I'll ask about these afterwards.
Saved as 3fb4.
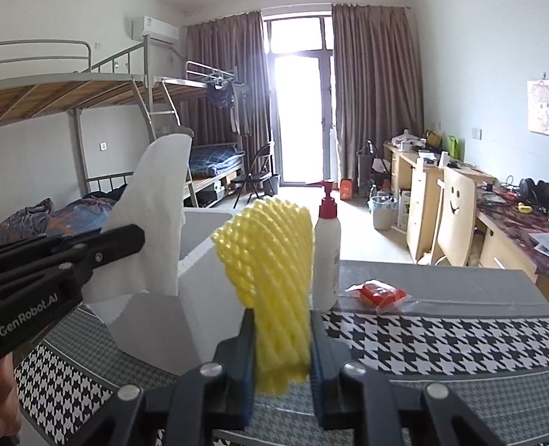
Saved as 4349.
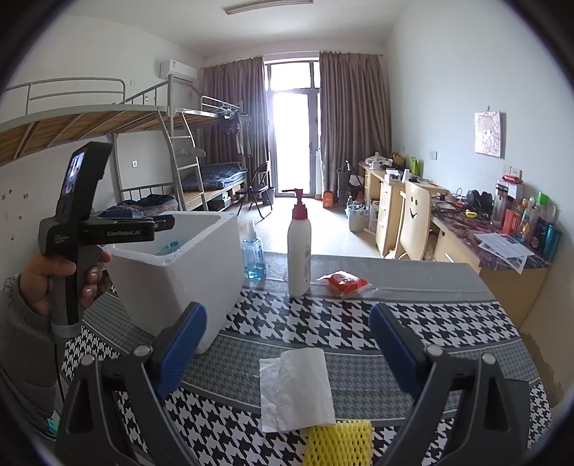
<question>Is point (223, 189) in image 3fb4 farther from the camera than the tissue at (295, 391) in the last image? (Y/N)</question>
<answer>Y</answer>
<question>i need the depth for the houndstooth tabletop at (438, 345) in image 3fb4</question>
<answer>~304 millimetres</answer>
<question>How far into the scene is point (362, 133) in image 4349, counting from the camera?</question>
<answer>~3186 millimetres</answer>
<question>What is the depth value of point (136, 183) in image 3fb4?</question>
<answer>~168 millimetres</answer>
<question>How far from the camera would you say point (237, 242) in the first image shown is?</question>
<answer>~147 millimetres</answer>
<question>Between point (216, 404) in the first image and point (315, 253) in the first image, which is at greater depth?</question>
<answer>point (315, 253) in the first image</answer>
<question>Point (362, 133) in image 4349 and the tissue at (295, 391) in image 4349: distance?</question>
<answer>~3796 millimetres</answer>
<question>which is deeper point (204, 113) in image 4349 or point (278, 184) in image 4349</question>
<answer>point (278, 184) in image 4349</answer>
